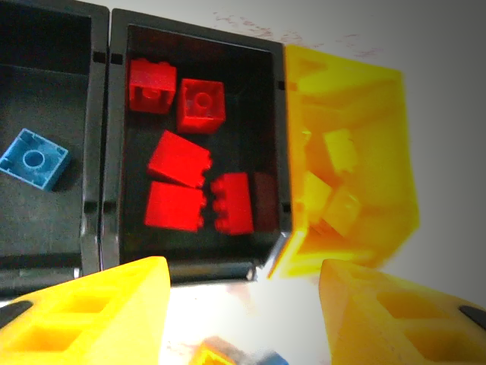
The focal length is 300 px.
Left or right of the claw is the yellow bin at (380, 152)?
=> Right.
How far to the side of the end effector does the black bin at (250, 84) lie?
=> 3 mm right.
